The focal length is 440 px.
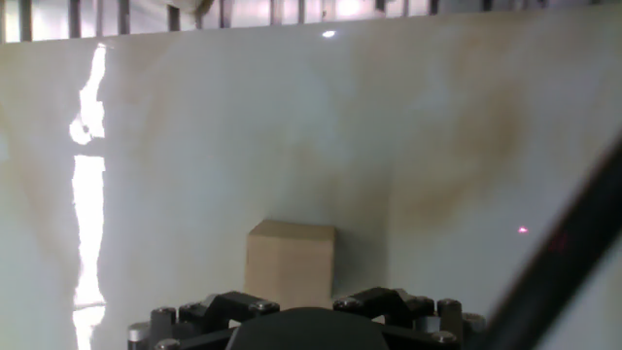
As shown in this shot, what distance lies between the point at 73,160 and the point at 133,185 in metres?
0.051

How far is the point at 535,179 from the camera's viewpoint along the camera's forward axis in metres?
0.332

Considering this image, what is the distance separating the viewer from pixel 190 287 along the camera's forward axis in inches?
13.72

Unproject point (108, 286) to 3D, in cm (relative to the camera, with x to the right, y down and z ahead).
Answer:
(-16.4, 9.2, 35.1)

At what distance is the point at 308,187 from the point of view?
341mm

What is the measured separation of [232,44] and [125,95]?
93mm

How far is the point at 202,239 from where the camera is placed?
34.6 cm

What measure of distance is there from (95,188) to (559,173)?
357 millimetres

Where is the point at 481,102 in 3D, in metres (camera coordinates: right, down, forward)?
(0.126, -0.051, 0.331)

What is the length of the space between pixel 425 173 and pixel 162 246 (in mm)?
213

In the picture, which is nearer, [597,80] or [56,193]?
[597,80]

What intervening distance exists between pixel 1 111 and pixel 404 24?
1.057 feet

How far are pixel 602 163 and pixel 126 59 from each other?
369 millimetres

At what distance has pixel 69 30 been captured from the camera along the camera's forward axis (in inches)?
13.51

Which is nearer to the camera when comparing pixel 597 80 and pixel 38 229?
pixel 597 80

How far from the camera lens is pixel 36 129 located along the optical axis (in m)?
0.348

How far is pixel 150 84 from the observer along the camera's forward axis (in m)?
0.342

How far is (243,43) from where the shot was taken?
0.337m

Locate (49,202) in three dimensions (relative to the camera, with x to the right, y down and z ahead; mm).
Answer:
(-210, 25, 350)

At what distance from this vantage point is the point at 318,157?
1.113 feet
